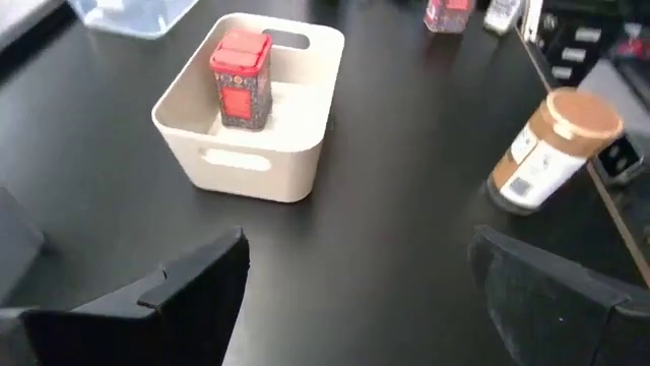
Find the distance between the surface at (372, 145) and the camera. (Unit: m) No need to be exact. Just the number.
0.39
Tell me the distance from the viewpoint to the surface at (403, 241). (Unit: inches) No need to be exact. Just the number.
13
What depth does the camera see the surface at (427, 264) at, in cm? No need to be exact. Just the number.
30
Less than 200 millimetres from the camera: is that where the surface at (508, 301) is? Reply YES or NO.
YES
